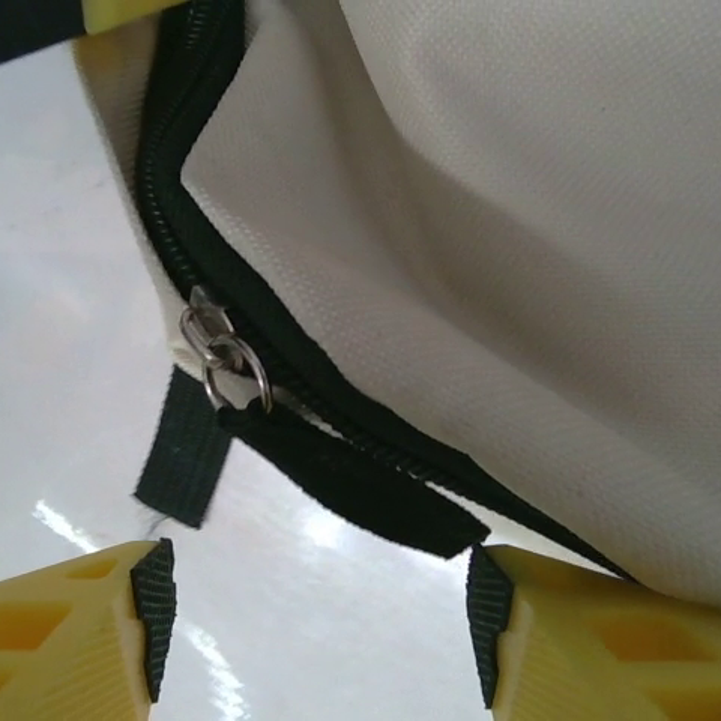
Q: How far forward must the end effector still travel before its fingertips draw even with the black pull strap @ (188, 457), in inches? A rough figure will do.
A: approx. 3 inches
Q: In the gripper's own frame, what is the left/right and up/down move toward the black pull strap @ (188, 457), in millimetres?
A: left: 41 millimetres, then down: 36 millimetres
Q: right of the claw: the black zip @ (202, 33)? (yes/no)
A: no
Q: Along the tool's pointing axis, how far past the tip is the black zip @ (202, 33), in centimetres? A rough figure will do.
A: approx. 6 centimetres
